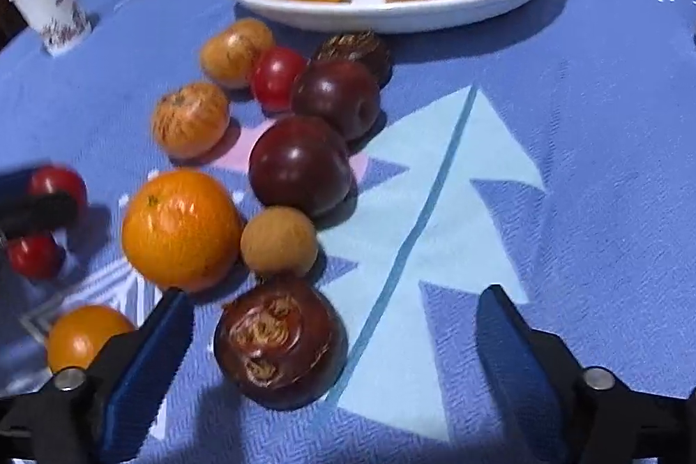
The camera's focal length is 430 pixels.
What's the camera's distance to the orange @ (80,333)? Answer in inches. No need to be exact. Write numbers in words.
five inches

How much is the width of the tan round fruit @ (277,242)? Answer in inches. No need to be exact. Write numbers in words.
one inch

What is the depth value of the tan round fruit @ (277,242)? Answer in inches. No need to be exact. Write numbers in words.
six inches

